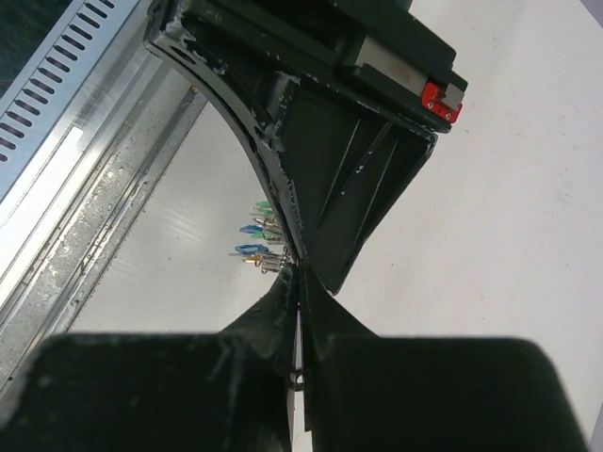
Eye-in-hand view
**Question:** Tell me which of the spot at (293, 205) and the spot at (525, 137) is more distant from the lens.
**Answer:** The spot at (525, 137)

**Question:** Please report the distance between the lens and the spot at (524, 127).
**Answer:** 48.7 centimetres

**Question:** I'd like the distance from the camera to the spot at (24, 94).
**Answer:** 28.7 centimetres

